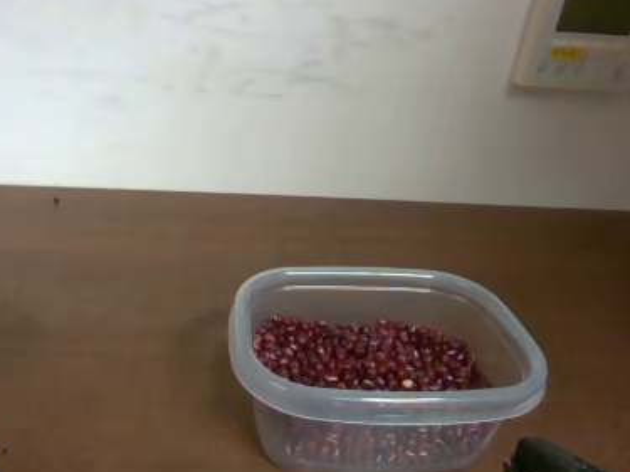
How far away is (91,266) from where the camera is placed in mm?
451

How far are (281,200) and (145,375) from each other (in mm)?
318

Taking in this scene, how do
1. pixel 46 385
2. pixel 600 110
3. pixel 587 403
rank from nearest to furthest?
pixel 46 385, pixel 587 403, pixel 600 110

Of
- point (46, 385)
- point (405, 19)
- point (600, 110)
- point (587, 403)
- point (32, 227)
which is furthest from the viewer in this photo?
point (600, 110)

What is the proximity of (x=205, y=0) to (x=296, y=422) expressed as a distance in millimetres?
427

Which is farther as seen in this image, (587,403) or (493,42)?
(493,42)

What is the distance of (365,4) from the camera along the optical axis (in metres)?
0.559

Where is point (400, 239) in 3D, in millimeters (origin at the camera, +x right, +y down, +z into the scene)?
(85, 4, 572)

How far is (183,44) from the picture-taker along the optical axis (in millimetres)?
545

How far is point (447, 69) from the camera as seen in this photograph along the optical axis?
0.602 m

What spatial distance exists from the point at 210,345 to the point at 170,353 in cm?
3.0

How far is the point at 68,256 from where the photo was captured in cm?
46.0

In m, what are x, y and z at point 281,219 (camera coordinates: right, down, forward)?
(-0.037, -0.017, 0.578)

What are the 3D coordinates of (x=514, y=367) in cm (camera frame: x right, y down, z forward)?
(10.4, 7.0, 29.9)

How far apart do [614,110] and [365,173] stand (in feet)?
0.930

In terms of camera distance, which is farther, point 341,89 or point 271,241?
point 341,89

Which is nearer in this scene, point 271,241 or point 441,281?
point 441,281

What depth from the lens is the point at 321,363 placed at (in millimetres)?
309

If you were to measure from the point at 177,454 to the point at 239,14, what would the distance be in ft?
1.385

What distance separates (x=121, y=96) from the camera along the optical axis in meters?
0.556

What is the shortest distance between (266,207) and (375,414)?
37.8 cm

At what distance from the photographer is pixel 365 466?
29.0cm

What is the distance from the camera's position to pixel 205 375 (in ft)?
1.152
